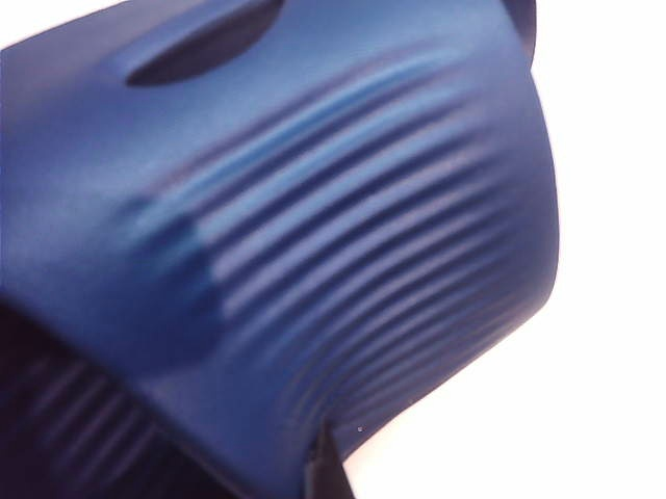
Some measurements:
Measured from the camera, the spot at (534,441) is 22.6 cm away.
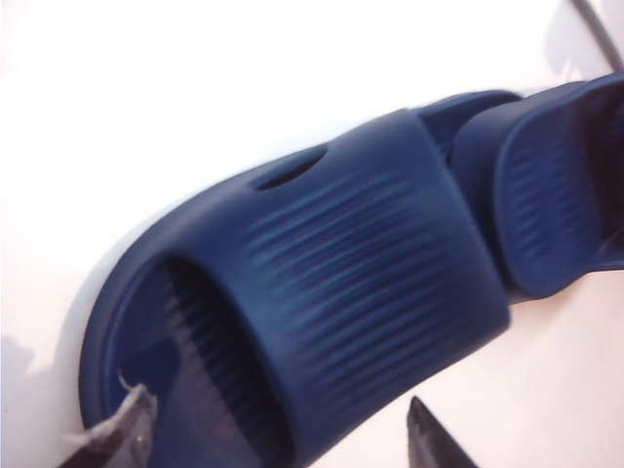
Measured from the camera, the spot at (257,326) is 14.1 cm away.
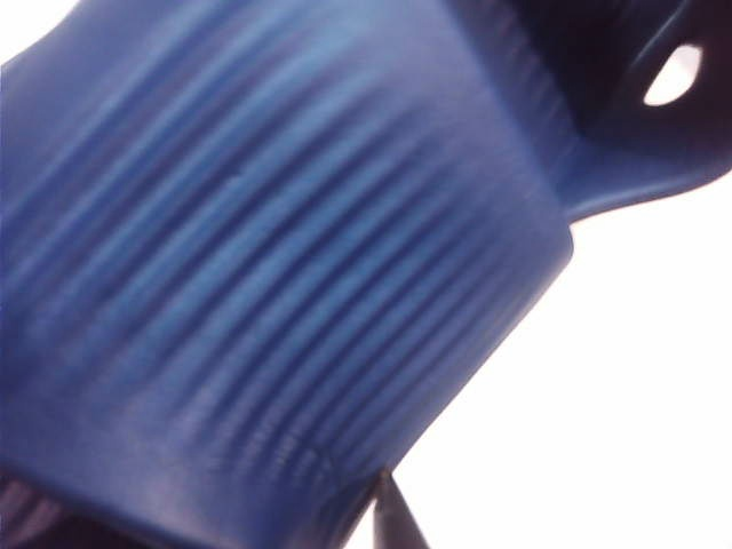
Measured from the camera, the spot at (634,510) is 24.4 cm away.
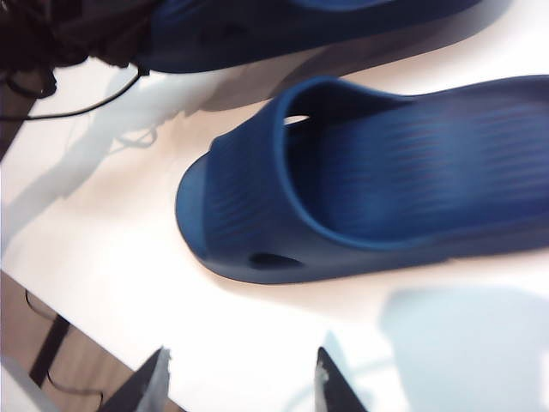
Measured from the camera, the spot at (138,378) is 8.2 cm away.
